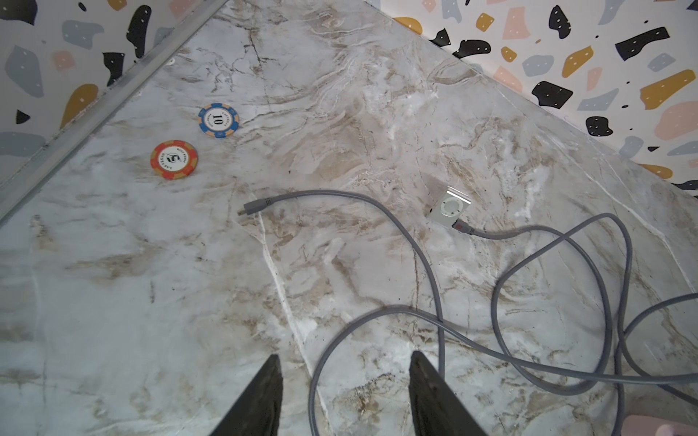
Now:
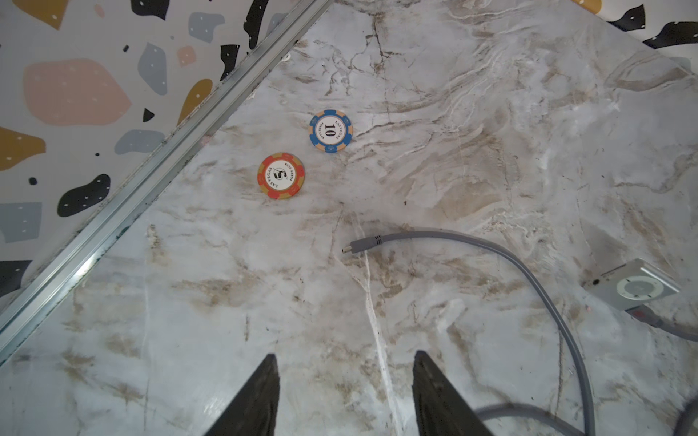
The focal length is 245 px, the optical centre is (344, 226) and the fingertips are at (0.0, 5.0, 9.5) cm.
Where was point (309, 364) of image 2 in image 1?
[216, 310]
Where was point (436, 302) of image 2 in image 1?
[321, 243]
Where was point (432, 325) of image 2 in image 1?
[319, 260]
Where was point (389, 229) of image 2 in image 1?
[278, 192]
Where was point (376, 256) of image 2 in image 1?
[269, 215]
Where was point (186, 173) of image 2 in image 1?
[73, 165]
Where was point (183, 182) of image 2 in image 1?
[69, 173]
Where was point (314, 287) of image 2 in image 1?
[215, 247]
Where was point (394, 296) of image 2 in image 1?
[286, 244]
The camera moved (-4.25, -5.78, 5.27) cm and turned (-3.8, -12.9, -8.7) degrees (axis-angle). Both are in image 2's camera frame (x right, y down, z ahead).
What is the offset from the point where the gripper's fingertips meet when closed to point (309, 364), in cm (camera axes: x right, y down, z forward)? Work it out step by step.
Match in image 1: (216, 310)
Lens distortion: small
Corrected for the turn = (216, 310) rotated by (3.8, 12.9, 8.7) degrees = (273, 272)
Parallax in y = 272 - 364 = -92 px
Pixels from centre = 272 - 226 = 46 px
Depth = (focal length * move down - pixels from centre * move ahead) / parallax = (245 * (-5.78) - 46 * 5.27) / (-92) = (-1416.1 - 242.42) / (-92) = -1658.52 / (-92) = 18.0 cm
Right of the camera: about -2.6 cm
Down from the camera: about 9.4 cm
Offset = (right, down, depth) - fingertips = (-2.6, 9.4, 18.0) - (0.0, 5.0, 9.5) = (-2.6, 4.4, 8.5) cm
Is that point where the fingertips would close? no
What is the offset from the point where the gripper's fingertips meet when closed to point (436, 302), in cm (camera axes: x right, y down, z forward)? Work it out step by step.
Match in image 1: (321, 243)
Lens distortion: small
Corrected for the turn = (321, 243) rotated by (3.8, 12.9, 8.7) degrees = (375, 227)
Parallax in y = 227 - 302 = -75 px
Pixels from centre = 227 - 226 = 1 px
Depth = (focal length * move down - pixels from centre * move ahead) / parallax = (245 * (-5.78) - 1 * 5.27) / (-75) = (-1416.1 - 5.27) / (-75) = -1421.37 / (-75) = 19.0 cm
Right of the camera: about 7.1 cm
Down from the camera: about 5.5 cm
Offset = (right, down, depth) - fingertips = (7.1, 5.5, 19.0) - (0.0, 5.0, 9.5) = (7.1, 0.5, 9.5) cm
Is that point where the fingertips would close? no
